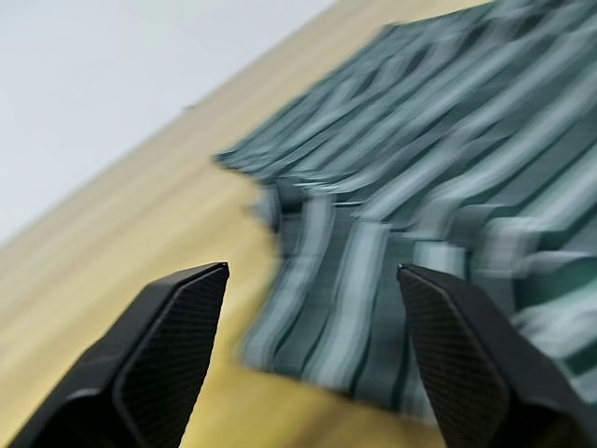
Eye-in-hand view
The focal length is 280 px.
### what is distance of the point at <347, 80> to the camera
1: 33.7 cm 2: 22.2 cm
1

### If you stretched a string from the point at <385, 175> straight to the point at <463, 32>, how long would it be?
1: 21.7 cm 2: 10.1 cm
1

### Estimate the distance from the camera to the point at <463, 32>.
1: 53.1 cm 2: 15.0 cm 3: 8.0 cm 4: 28.2 cm
4

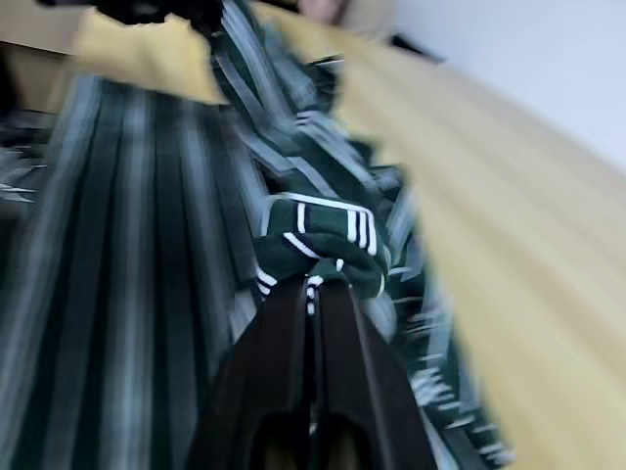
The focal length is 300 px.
### what is distance of the point at <57, 413> to the camera
1: 21.3 cm 2: 11.2 cm
2

### If you stretched a string from the point at <38, 390> straight to the point at <306, 297>, how long would it be?
1: 12.1 cm 2: 5.9 cm 3: 2.8 cm
1

### Estimate the distance from the camera to the point at <483, 427>.
1: 8.4 cm 2: 14.7 cm
2

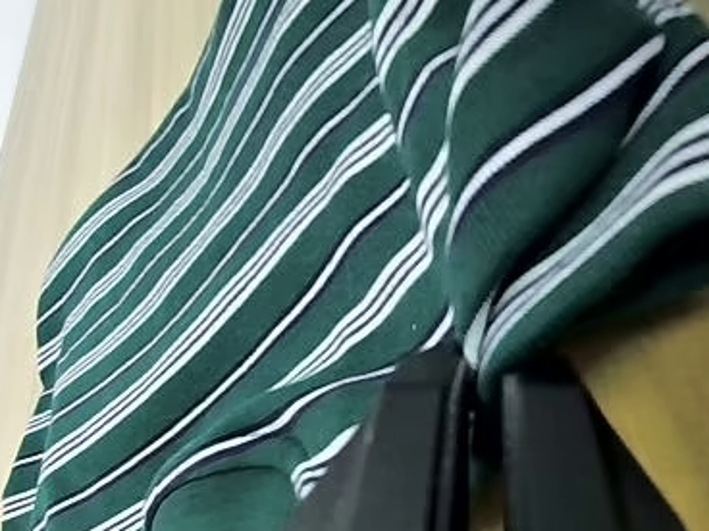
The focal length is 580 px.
### what is distance of the point at <679, 333> to the camera
1: 4.0 cm 2: 7.3 cm
2

### If you stretched a string from the point at <293, 316> straight to the point at <478, 29>, how long would it be?
1: 8.3 cm 2: 14.4 cm 3: 24.9 cm
1

### Estimate the distance from the camera to the point at <226, 349>.
1: 4.2 cm 2: 16.9 cm 3: 2.1 cm 4: 8.5 cm
2

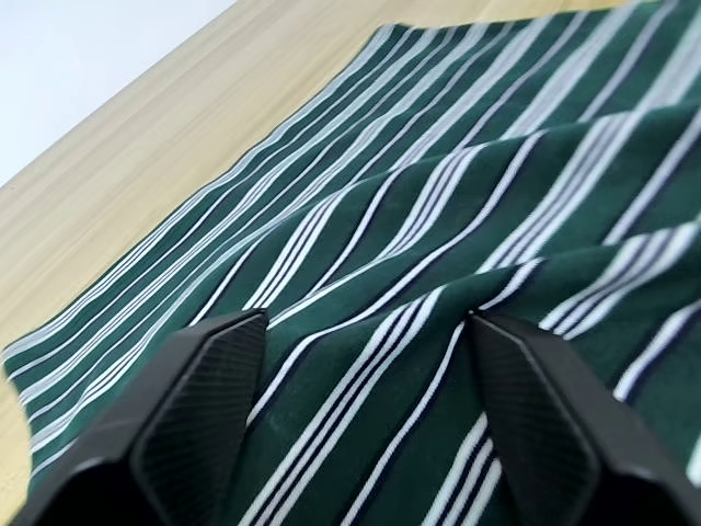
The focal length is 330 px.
### what is distance of the point at <679, 419> to the camera
1: 3.3 cm 2: 4.7 cm 3: 6.8 cm 4: 2.3 cm
3

### If you stretched a string from the point at <679, 419> straight to the point at <334, 87>, how long would it be?
1: 24.4 cm 2: 48.5 cm
1

### Estimate the distance from the camera to the point at <682, 419>.
1: 58.1 cm 2: 28.4 cm 3: 6.8 cm 4: 13.9 cm
3

